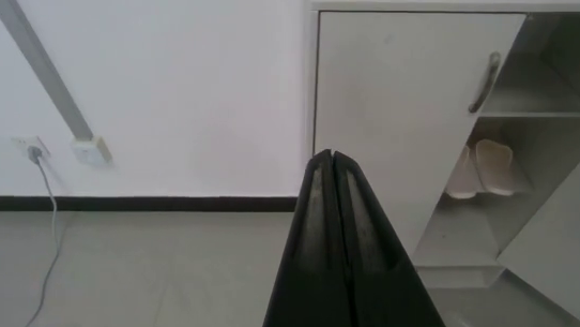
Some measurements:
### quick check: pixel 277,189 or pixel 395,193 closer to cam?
Pixel 395,193

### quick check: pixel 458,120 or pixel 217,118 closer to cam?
Pixel 458,120

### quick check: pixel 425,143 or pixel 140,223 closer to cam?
Pixel 425,143

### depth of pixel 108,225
50.1 inches

